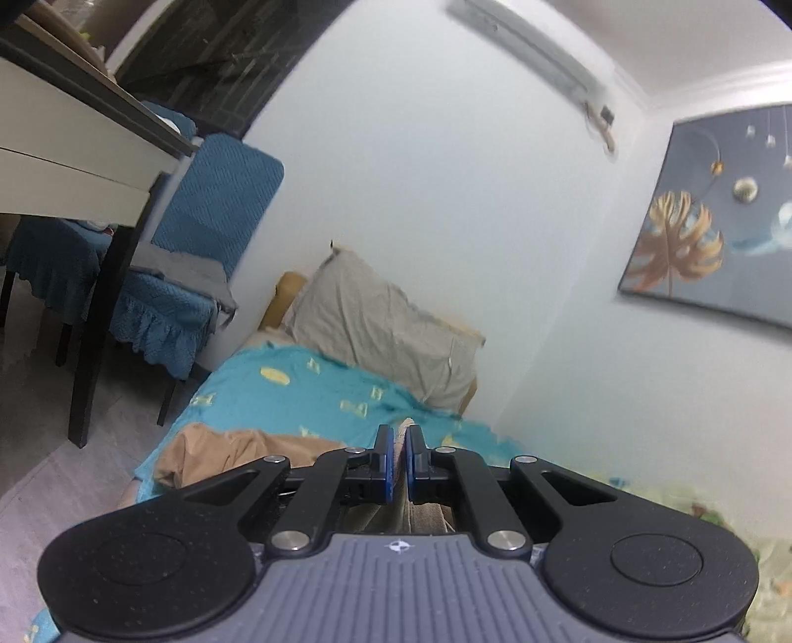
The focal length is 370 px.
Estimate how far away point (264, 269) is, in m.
1.31
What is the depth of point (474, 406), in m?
1.61
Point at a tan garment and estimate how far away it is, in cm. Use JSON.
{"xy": [199, 452], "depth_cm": 34.0}
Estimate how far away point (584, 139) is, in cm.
146.2
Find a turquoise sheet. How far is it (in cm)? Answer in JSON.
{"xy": [273, 389], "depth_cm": 72.9}
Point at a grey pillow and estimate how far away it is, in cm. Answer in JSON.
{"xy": [347, 313], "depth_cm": 117.9}
